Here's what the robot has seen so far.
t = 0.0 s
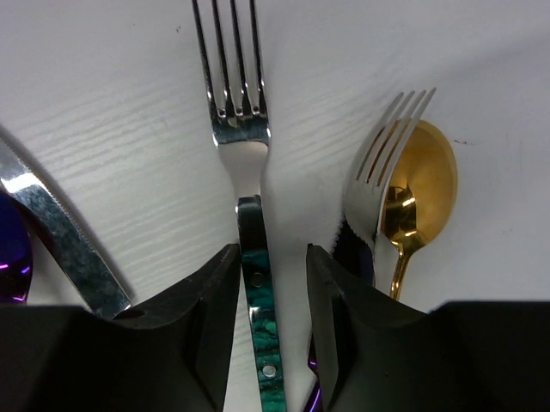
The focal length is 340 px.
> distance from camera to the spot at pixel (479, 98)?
0.144 meters.
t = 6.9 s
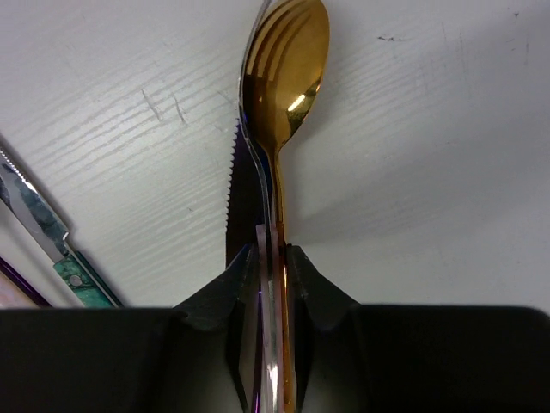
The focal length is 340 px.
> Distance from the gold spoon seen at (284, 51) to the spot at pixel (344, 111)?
0.034 meters.
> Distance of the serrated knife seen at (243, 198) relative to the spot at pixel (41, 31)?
0.107 meters.
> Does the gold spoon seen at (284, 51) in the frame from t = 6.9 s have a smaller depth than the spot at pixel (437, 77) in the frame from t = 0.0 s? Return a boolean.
True
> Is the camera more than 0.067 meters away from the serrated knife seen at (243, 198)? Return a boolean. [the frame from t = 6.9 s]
True
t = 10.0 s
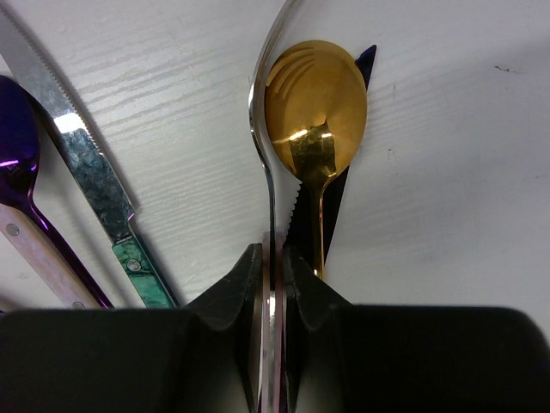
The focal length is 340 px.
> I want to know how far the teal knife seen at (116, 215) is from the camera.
0.150 meters.
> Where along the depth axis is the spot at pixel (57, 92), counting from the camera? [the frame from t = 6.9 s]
0.143 meters.
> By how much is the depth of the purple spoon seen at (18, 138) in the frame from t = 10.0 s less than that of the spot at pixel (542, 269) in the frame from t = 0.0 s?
0.027 meters.
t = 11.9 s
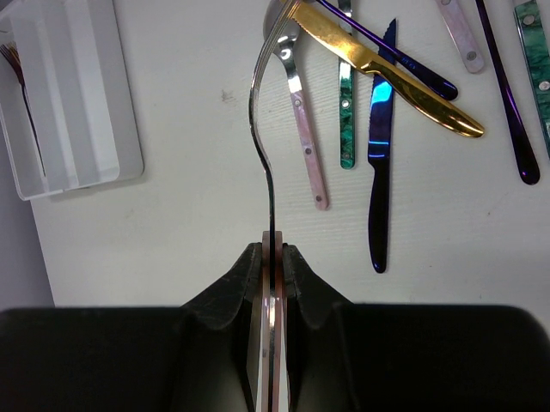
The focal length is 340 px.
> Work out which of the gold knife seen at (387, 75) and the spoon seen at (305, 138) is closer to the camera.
The gold knife.
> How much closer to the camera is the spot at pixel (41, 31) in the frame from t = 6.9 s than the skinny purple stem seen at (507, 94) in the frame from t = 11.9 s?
0.102 meters.
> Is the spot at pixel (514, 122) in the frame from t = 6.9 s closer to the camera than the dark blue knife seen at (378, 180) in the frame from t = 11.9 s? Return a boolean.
True
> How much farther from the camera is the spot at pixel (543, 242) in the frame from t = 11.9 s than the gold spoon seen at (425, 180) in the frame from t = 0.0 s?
0.108 meters.
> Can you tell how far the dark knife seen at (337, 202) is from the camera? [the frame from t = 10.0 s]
0.146 meters.
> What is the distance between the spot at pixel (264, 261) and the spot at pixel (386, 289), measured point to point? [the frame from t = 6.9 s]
0.061 meters.
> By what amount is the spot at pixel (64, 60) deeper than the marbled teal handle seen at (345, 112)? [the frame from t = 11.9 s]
0.173 meters.
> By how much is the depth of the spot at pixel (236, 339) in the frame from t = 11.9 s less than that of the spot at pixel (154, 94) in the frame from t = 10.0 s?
0.072 meters.
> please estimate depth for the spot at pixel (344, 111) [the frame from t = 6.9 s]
0.137 meters.
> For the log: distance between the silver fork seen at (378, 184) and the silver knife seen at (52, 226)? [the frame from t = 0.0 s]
0.138 meters.
